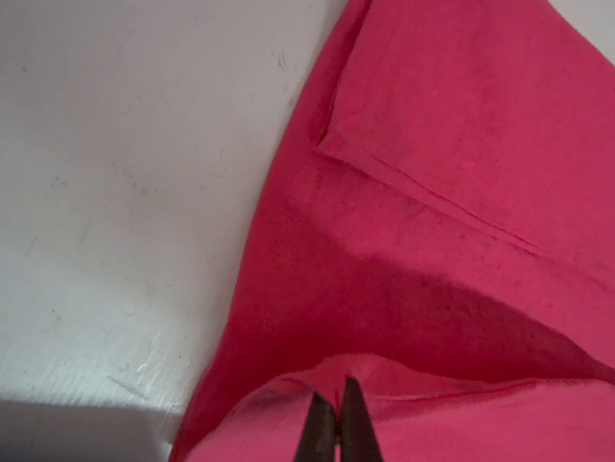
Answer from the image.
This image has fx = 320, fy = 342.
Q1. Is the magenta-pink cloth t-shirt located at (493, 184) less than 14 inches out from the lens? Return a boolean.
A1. true

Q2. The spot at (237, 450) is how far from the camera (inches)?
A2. 5.5 inches

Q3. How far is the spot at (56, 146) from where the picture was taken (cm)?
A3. 11.8 centimetres

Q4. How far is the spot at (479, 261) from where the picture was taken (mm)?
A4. 158 millimetres

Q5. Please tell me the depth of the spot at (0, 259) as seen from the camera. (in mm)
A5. 118 millimetres

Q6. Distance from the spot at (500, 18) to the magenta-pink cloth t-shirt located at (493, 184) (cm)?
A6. 7.7 centimetres

